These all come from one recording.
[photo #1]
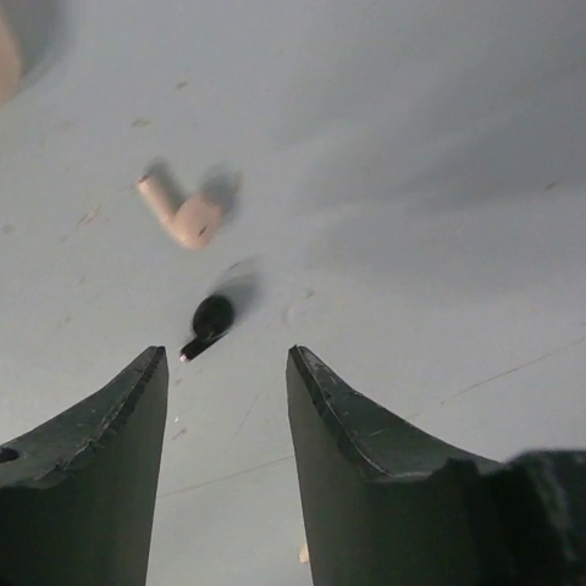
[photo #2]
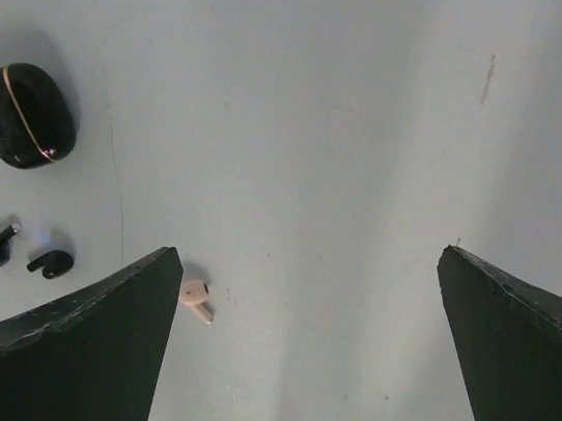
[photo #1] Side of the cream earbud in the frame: left.
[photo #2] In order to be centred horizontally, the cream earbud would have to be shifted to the right.
